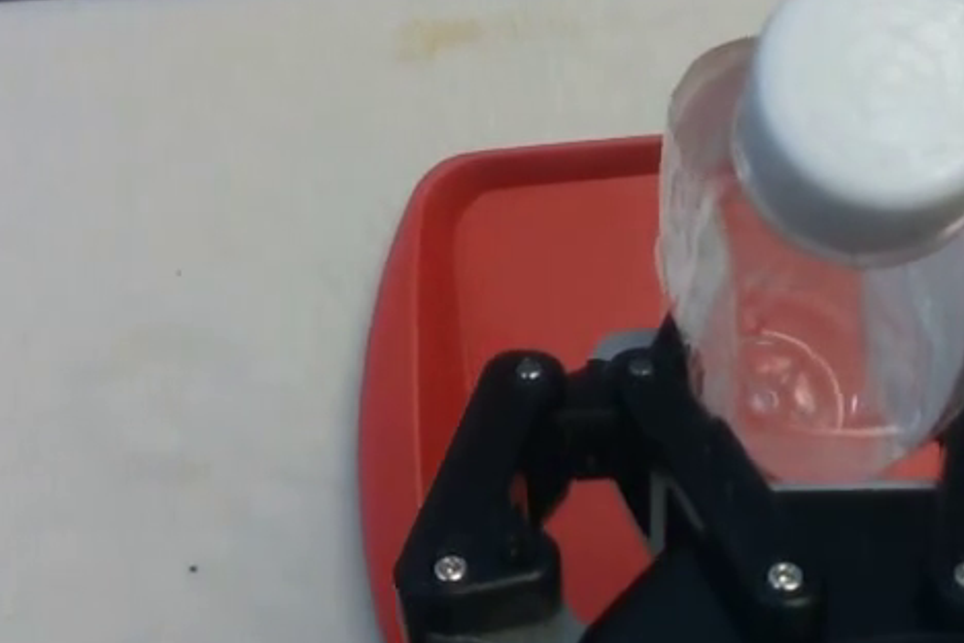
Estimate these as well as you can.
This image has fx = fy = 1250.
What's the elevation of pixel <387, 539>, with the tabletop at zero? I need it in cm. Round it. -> roughly 3 cm
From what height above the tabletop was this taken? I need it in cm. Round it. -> roughly 47 cm
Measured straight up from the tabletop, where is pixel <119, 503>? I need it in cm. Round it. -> roughly 0 cm
